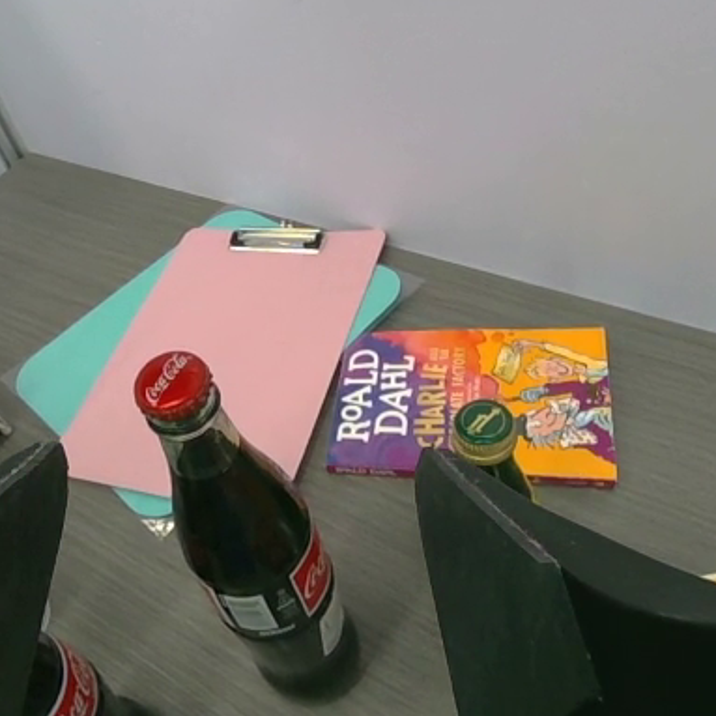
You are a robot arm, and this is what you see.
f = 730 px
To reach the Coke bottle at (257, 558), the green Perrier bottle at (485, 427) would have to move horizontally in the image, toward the left.
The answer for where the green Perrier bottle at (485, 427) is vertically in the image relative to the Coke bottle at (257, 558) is up.
